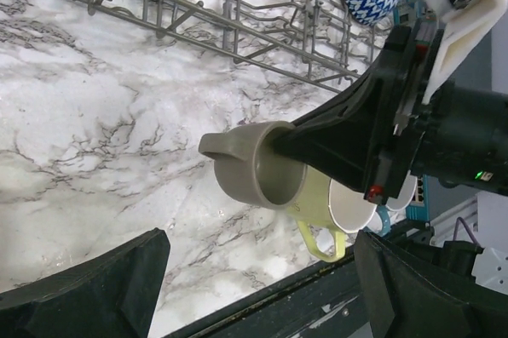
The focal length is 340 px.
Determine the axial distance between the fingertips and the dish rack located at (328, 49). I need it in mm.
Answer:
Close to 375 millimetres.
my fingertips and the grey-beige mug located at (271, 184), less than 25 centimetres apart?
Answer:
Yes.
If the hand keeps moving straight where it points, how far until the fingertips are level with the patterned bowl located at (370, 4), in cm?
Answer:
41.6 centimetres more.
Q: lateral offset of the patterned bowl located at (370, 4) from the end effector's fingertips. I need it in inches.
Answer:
Roughly 5.4 inches right for the patterned bowl located at (370, 4).
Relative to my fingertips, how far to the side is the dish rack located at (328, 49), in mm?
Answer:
81 millimetres right.
